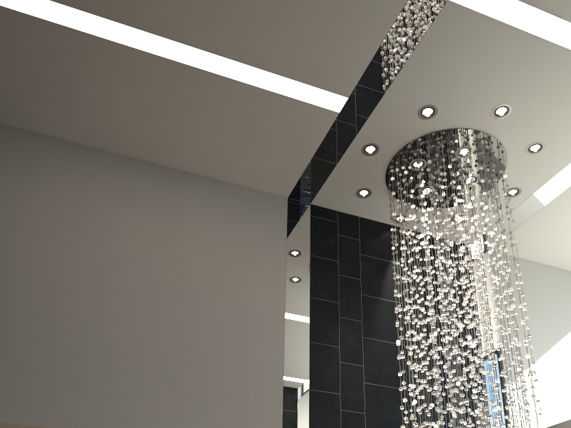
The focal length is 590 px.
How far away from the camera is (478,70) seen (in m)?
5.90

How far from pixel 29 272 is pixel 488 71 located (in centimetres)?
466

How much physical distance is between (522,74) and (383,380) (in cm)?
326

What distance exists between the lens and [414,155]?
6768 millimetres

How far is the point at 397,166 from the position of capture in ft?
22.7

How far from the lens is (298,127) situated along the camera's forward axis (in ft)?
21.3

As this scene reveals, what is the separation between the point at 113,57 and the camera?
5848 mm

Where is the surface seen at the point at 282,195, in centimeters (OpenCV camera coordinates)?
(-3, -20, 736)

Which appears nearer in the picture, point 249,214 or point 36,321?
point 36,321

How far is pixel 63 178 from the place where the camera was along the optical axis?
641 centimetres

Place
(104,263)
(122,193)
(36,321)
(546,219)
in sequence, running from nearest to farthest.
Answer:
(36,321) < (104,263) < (122,193) < (546,219)

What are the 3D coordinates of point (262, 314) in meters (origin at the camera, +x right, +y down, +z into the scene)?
(-0.25, 1.07, 6.34)

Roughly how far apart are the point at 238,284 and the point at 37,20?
297 centimetres

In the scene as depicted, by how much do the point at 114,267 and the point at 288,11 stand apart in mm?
2821

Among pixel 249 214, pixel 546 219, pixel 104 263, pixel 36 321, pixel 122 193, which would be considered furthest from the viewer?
pixel 546 219

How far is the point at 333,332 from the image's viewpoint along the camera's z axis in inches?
258

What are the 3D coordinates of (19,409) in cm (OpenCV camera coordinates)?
(-235, 167, 490)

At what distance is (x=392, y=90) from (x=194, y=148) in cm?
215

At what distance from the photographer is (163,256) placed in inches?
249

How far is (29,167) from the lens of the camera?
20.8ft

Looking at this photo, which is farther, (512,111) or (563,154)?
(563,154)

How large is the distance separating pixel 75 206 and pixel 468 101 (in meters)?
4.03

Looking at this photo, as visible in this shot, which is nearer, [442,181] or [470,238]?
[442,181]
